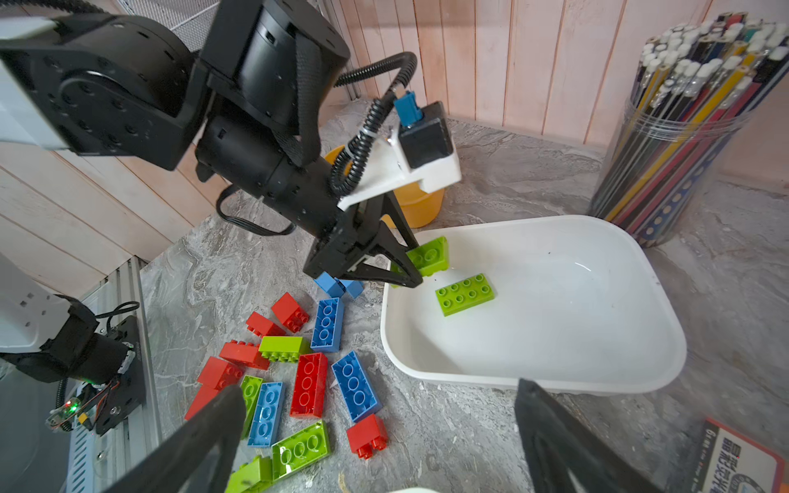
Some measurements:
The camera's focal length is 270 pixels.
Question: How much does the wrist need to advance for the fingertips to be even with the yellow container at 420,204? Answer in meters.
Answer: 0.311

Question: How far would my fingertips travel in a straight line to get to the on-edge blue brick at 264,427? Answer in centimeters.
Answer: 30.8

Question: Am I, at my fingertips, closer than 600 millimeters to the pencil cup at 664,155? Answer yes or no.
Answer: yes

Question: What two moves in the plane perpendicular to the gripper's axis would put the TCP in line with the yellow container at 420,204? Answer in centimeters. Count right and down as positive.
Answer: 6.8, 4.4

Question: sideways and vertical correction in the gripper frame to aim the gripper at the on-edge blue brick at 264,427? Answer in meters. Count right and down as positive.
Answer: -0.129, 0.243

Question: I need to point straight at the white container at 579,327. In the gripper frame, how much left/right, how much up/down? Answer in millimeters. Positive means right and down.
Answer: 216, 116

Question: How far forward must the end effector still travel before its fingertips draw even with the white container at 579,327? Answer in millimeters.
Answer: 154

